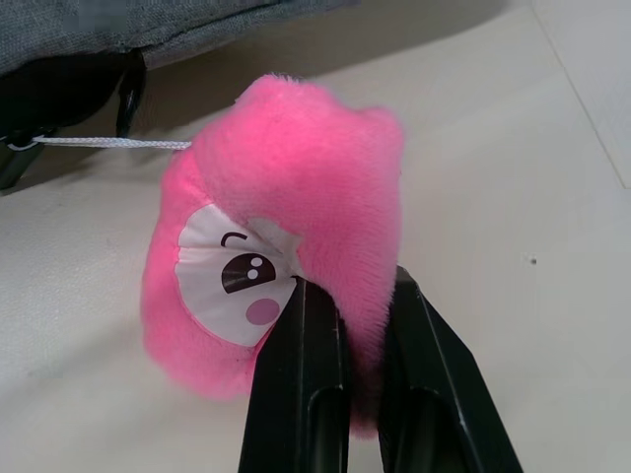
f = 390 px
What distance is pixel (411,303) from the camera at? 67 millimetres
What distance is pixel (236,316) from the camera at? 107 millimetres
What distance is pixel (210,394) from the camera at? 115 millimetres
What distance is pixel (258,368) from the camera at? 61 millimetres
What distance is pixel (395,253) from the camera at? 71 millimetres
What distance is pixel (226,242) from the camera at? 100 millimetres
